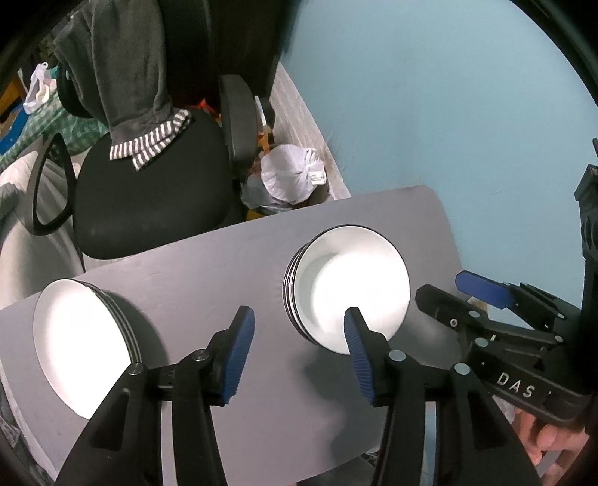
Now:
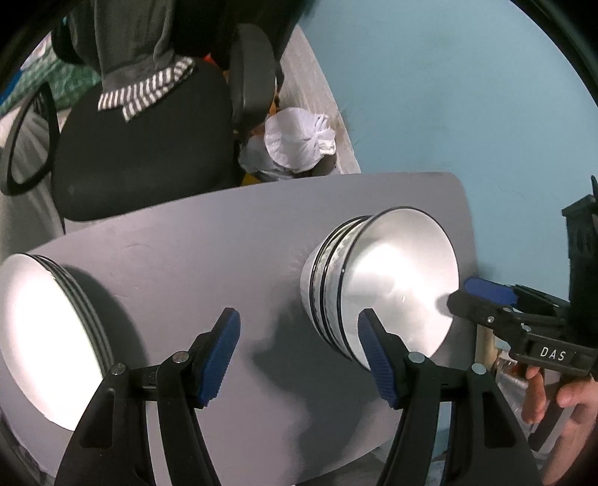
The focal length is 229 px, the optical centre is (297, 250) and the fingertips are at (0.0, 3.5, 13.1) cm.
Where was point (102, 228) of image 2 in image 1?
[128, 260]
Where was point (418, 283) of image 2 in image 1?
[388, 288]
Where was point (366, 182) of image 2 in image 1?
[348, 205]
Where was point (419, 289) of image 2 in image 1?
[392, 292]
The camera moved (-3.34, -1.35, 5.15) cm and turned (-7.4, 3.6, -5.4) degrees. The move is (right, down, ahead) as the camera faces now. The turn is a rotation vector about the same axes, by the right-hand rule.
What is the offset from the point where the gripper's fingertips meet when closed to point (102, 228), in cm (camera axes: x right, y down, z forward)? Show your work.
In image 1: (128, 260)
Lens distortion: too large to triangulate
Depth by eye: about 14.8 cm
Right of the camera: about -17.4 cm
Down from the camera: about -2.0 cm
From the fingertips = (right, down, depth) - fingertips = (-17.4, -2.0, 14.8) - (0.0, 3.5, 13.1) = (-17.4, -5.5, 1.7) cm
Between the fingers? no
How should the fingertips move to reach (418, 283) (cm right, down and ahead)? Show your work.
In image 1: (388, 288)
Lens distortion: too large to triangulate
Depth by eye: about 16.6 cm
Right of the camera: about 9.8 cm
Down from the camera: about 2.7 cm
From the fingertips = (right, down, depth) - fingertips = (9.8, 2.7, 16.6) - (0.0, 3.5, 13.1) = (9.8, -0.8, 3.5) cm
Between the fingers? no
